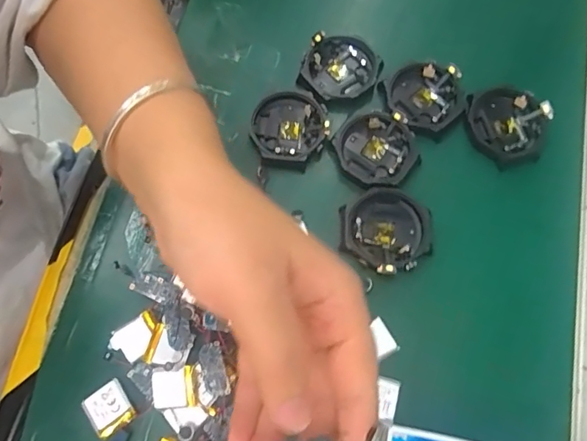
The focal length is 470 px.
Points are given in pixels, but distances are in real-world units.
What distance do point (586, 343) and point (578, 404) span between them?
1.34 inches

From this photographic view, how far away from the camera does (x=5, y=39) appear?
0.254 metres

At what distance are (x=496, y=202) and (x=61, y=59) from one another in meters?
0.274

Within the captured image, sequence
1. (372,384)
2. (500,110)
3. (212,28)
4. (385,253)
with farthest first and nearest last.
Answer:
1. (212,28)
2. (500,110)
3. (385,253)
4. (372,384)

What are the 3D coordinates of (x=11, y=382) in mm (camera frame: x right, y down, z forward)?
(-154, 89, 259)

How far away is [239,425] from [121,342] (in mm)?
92

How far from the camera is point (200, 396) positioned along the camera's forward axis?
0.249 metres

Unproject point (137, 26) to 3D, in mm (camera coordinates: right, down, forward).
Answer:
(-83, -103, 250)

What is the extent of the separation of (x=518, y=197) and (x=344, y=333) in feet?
0.610

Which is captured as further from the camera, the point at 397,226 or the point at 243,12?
the point at 243,12

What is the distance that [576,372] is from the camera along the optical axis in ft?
0.853

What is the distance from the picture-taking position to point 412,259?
0.892ft

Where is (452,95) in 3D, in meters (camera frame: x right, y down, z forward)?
(0.104, -0.082, 0.309)

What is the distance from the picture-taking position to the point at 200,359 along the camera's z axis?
254mm

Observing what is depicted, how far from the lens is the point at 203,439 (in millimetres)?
242

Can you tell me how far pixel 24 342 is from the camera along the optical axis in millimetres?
267

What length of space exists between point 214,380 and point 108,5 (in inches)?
8.07

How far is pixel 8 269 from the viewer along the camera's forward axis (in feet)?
0.981

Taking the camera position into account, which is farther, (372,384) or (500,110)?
(500,110)

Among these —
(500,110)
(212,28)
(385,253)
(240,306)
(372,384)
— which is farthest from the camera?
(212,28)

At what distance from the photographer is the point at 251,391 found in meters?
0.209

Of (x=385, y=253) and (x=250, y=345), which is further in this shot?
(x=385, y=253)
